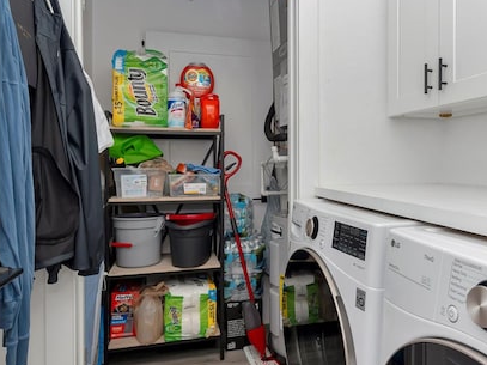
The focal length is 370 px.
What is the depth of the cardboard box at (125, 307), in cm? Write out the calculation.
Endpoints: (127, 282), (117, 338)
Physical size ≈ 32.4 cm
Size in the image = √((127 − 117)² + (338 − 282)²) = 57 px
Distance from the camera = focal length × physical size / size in the image = 370 × 32.4 / 57 = 210.3 cm
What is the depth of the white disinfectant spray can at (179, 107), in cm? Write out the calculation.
Endpoints: (178, 85), (176, 128)
Physical size ≈ 25.1 cm
Size in the image = √((178 − 176)² + (128 − 85)²) = 43 px
Distance from the camera = focal length × physical size / size in the image = 370 × 25.1 / 43 = 216.0 cm
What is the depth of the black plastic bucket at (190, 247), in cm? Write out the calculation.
Endpoints: (190, 223), (190, 268)
Physical size ≈ 26.1 cm
Size in the image = 268 − 223 = 45 px
Distance from the camera = focal length × physical size / size in the image = 370 × 26.1 / 45 = 214.6 cm
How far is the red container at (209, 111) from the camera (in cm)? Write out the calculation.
Endpoints: (209, 93), (209, 129)
Physical size ≈ 22.0 cm
Size in the image = 129 − 93 = 36 px
Distance from the camera = focal length × physical size / size in the image = 370 × 22.0 / 36 = 226.1 cm
